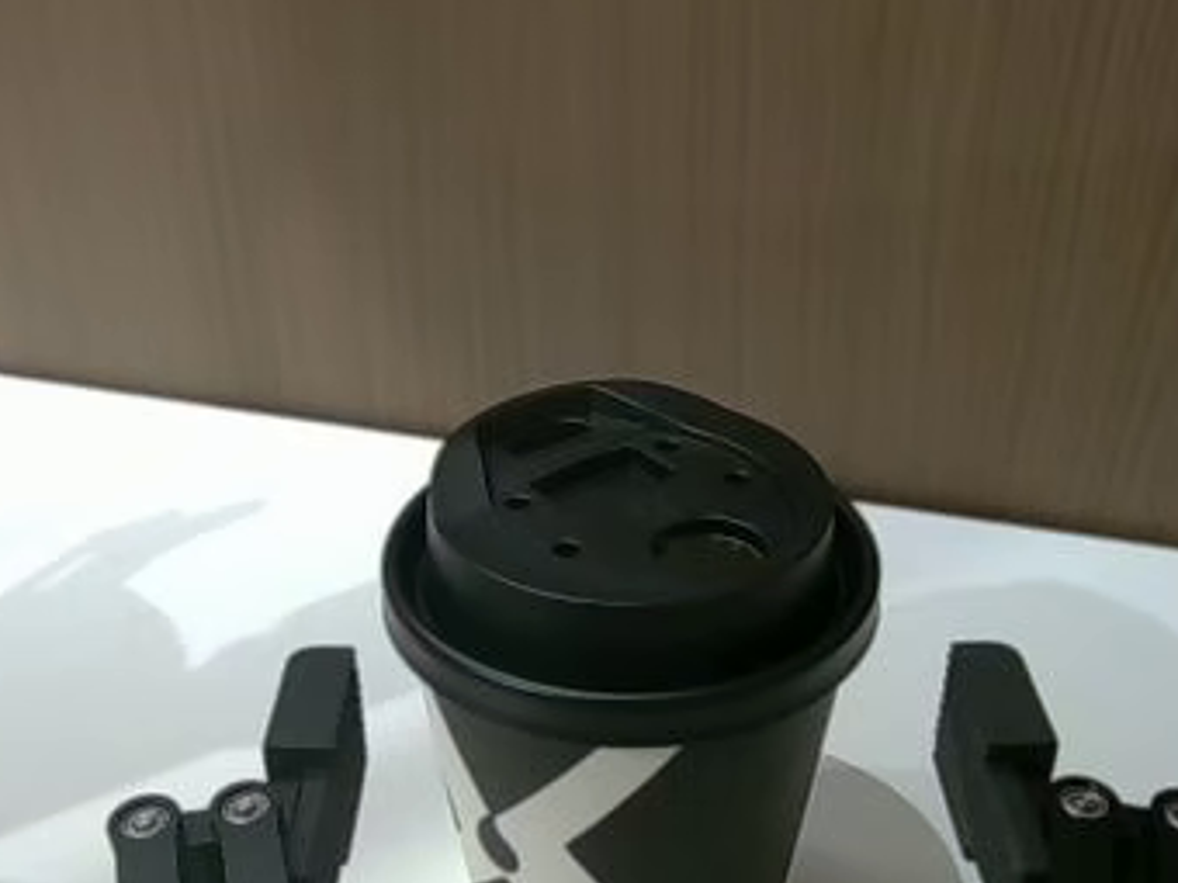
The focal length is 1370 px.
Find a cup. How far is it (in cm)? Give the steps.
Location: (632, 583)
Edges: (420, 676), (843, 676)
Span in the image = 843 - 420 = 423 px
True span ~ 6.9 cm
Distance = focal length * true span / span in the image = 1370 * 6.9 / 423 = 22.3 cm
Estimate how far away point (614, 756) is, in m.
0.219
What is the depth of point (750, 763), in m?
0.227
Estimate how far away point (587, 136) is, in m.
0.406
